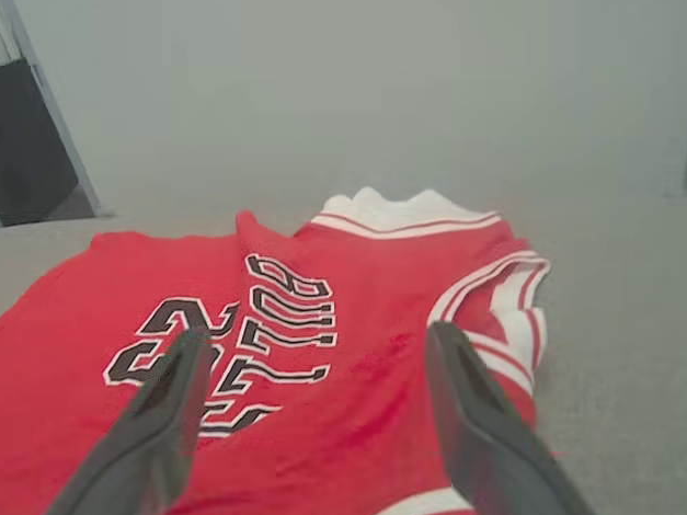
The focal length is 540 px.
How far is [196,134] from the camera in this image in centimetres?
89.5

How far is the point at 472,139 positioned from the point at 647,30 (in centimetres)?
23.3

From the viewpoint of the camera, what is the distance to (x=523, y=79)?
723mm

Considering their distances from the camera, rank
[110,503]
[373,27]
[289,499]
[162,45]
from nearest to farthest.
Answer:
[110,503] → [289,499] → [373,27] → [162,45]

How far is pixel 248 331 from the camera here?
0.331m

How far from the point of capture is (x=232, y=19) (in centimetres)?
78.3

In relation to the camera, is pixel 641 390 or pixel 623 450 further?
pixel 641 390

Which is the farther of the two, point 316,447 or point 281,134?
point 281,134

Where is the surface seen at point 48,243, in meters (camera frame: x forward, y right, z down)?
(0.573, -0.323, -0.015)

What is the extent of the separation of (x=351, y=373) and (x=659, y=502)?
5.92 inches

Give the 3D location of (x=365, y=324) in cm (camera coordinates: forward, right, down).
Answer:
(33.5, 1.3, 4.3)

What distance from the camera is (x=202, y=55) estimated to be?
823 mm

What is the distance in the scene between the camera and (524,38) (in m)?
0.699

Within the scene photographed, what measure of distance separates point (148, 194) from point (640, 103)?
2.590ft

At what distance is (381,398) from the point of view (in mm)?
280

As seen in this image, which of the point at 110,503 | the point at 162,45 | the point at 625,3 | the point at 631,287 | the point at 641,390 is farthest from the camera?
the point at 162,45

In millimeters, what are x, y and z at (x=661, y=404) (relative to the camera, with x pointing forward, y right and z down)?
(264, 153, 72)

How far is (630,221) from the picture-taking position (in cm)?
42.9

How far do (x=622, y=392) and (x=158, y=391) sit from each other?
0.846 feet

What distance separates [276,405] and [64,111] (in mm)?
870

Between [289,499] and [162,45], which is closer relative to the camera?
[289,499]

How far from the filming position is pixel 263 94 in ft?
2.718

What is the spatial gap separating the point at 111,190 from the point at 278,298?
2.551 feet
